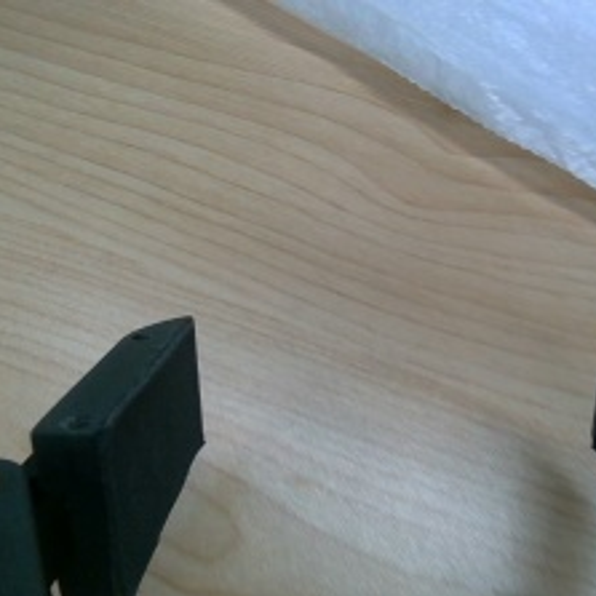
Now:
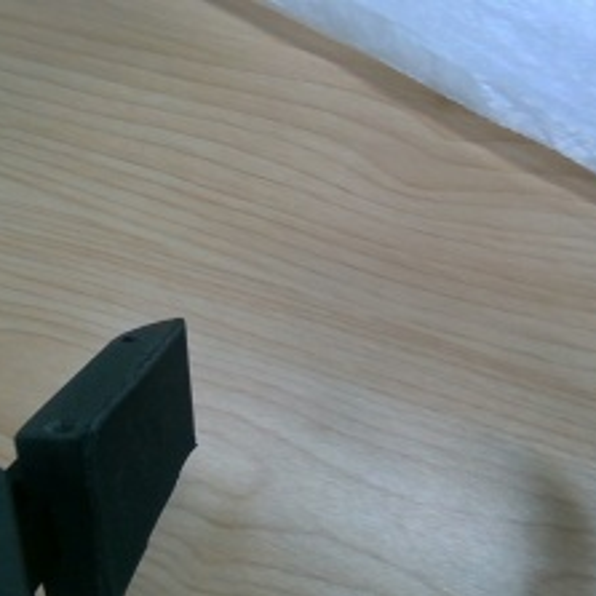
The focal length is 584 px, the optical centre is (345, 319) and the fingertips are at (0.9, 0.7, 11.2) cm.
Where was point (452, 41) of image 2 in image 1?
[459, 45]
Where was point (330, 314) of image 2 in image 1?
[314, 347]
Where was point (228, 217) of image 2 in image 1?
[210, 234]
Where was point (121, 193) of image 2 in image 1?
[96, 202]
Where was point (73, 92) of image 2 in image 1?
[49, 85]
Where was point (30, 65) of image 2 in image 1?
[5, 54]
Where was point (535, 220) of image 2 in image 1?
[543, 247]
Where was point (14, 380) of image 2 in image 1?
out of view
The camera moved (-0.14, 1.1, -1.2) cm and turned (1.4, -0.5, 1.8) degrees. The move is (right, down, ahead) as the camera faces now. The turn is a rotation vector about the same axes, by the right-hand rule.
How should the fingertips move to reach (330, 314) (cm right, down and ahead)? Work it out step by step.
Same point in image 1: (314, 347)
Lens distortion: small
Without the rotation = (314, 347) rotated by (-1.4, 0.5, -1.8) degrees = (320, 362)
Parallax in y = 362 - 314 = 48 px
Pixels from centre = 362 - 319 = 43 px
Depth = (focal length × move down - pixels from centre × move ahead) / parallax = (584 × 1.1 - 43 × (-1.2)) / 48 = (642.4 - (-51.6)) / 48 = 694 / 48 = 14.5 cm
Right of the camera = (x - centre x) × depth / focal length = (330 - 345) × 14.5 / 584 = -0.4 cm
Down from the camera = (y - centre y) × depth / focal length = (314 - 319) × 14.5 / 584 = -0.1 cm
Offset = (right, down, depth) - fingertips = (-0.4, -0.1, 14.5) - (0.9, 0.7, 11.2) = (-1.3, -0.8, 3.3) cm
Between the fingers? no
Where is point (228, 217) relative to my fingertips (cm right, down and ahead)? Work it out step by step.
Same point in image 1: (210, 234)
Lens distortion: small
Without the rotation = (210, 234) rotated by (-1.4, 0.5, -1.8) degrees = (213, 253)
Parallax in y = 253 - 217 = 36 px
Pixels from centre = 253 - 319 = -66 px
Depth = (focal length × move down - pixels from centre × move ahead) / parallax = (584 × 1.1 - (-66) × (-1.2)) / 36 = (642.4 - 79.2) / 36 = 563.2 / 36 = 15.6 cm
Right of the camera = (x - centre x) × depth / focal length = (228 - 345) × 15.6 / 584 = -3.1 cm
Down from the camera = (y - centre y) × depth / focal length = (217 - 319) × 15.6 / 584 = -2.7 cm
Offset = (right, down, depth) - fingertips = (-3.1, -2.7, 15.6) - (0.9, 0.7, 11.2) = (-4.0, -3.4, 4.4) cm
Between the fingers? no
